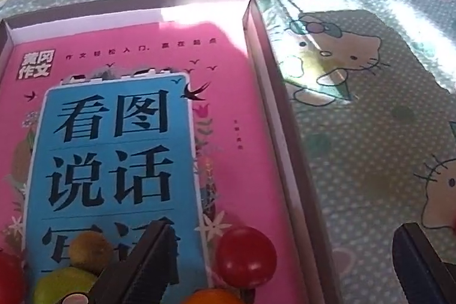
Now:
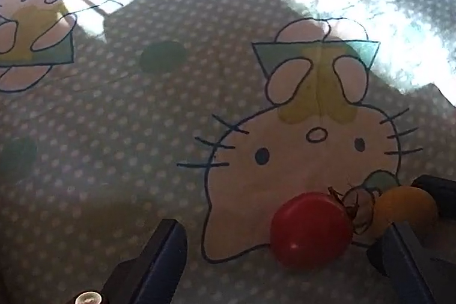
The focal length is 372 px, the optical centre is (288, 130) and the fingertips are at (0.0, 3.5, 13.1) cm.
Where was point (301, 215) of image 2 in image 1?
out of view
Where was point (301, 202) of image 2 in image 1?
out of view
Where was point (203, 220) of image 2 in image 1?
[423, 205]
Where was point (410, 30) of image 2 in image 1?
out of view
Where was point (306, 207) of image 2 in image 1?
out of view
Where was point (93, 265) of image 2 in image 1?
[364, 214]
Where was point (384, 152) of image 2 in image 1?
out of view
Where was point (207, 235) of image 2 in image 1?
[424, 213]
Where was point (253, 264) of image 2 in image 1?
[444, 234]
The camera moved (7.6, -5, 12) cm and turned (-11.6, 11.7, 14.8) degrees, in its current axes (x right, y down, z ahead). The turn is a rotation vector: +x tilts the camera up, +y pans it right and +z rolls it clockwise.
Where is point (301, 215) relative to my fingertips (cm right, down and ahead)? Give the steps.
Match in image 1: out of view, so can't triangulate
Depth: about 12.0 cm
Right of the camera = (x - centre x) * depth / focal length = (301 - 288) * 12.0 / 372 = 0.4 cm
Down from the camera = (y - centre y) * depth / focal length = (215 - 130) * 12.0 / 372 = 2.7 cm
Offset = (right, down, depth) - fingertips = (0.4, 2.7, 12.0) - (0.0, 3.5, 13.1) = (0.4, -0.8, -1.1) cm
Between the fingers? yes
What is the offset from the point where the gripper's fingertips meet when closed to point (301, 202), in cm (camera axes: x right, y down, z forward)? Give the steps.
Match in image 1: out of view, so can't triangulate
Depth: about 12.3 cm
Right of the camera = (x - centre x) * depth / focal length = (301 - 288) * 12.3 / 372 = 0.4 cm
Down from the camera = (y - centre y) * depth / focal length = (202 - 130) * 12.3 / 372 = 2.4 cm
Offset = (right, down, depth) - fingertips = (0.4, 2.4, 12.3) - (0.0, 3.5, 13.1) = (0.4, -1.1, -0.8) cm
Between the fingers? maybe
